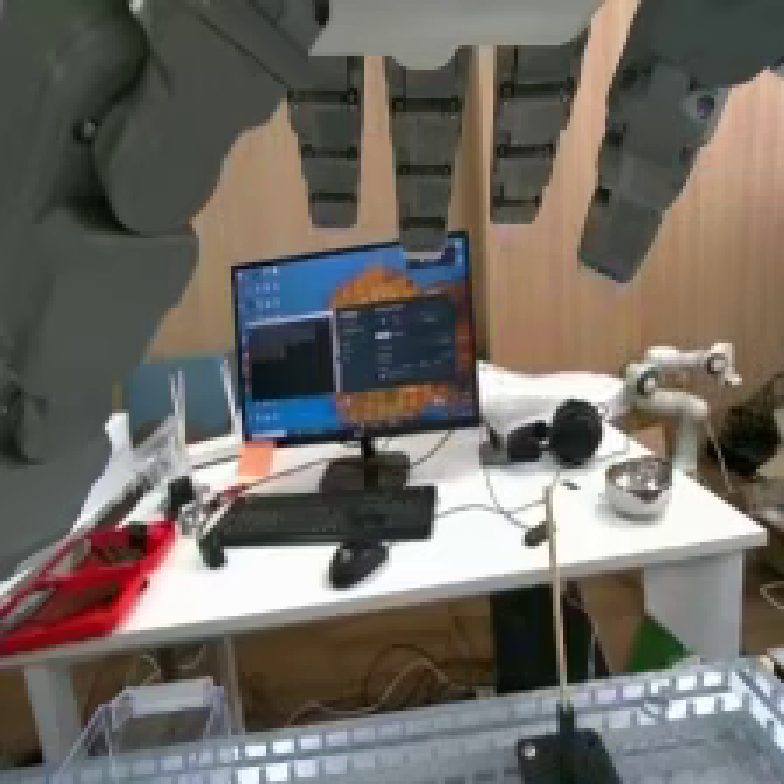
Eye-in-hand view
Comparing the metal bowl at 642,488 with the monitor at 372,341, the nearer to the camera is the metal bowl.
